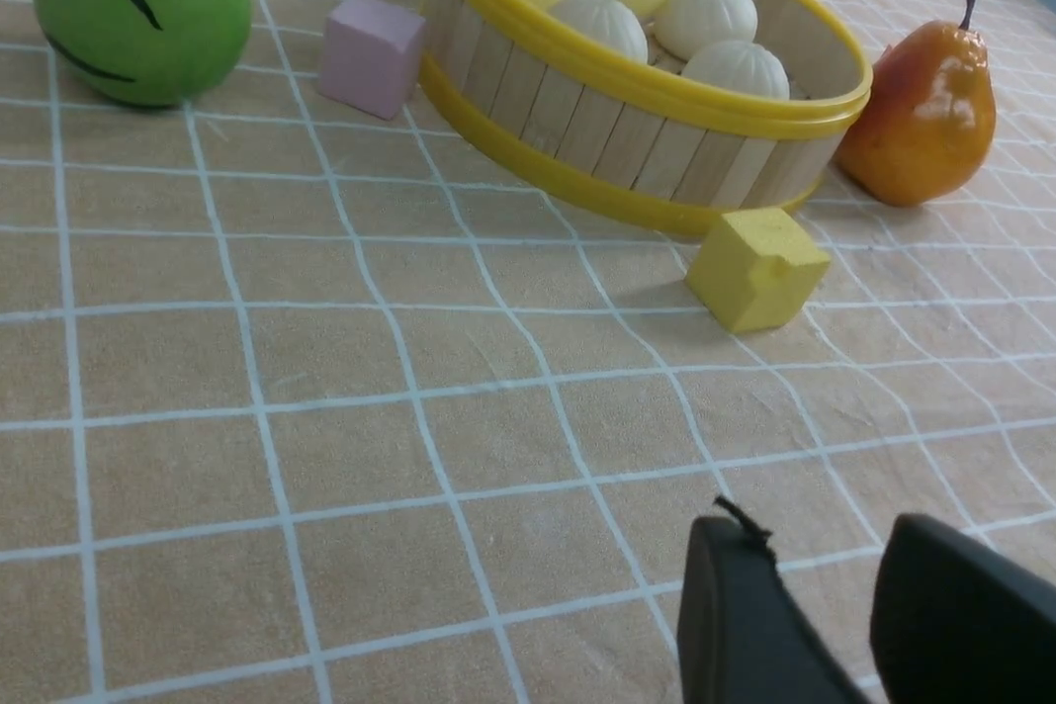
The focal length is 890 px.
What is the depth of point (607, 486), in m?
0.278
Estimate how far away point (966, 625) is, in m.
0.095
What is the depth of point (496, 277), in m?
0.335
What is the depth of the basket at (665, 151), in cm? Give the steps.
Physical size ≈ 18.3 cm
Opposite edges: (440, 113), (859, 113)
Size in the image = 859 − 440 = 419 px
Distance from the camera = focal length × physical size ÷ size in the image = 890 × 18.3 ÷ 419 = 38.9 cm
